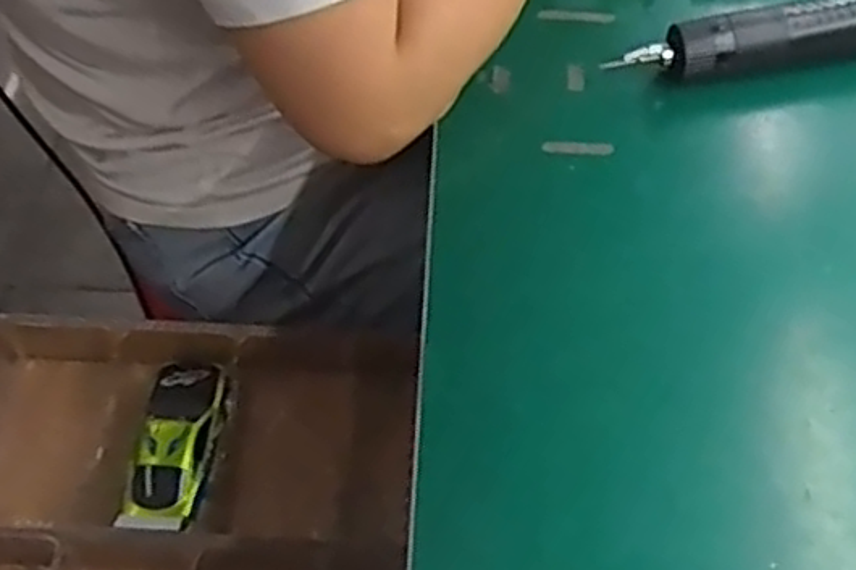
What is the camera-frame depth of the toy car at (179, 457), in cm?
63.2
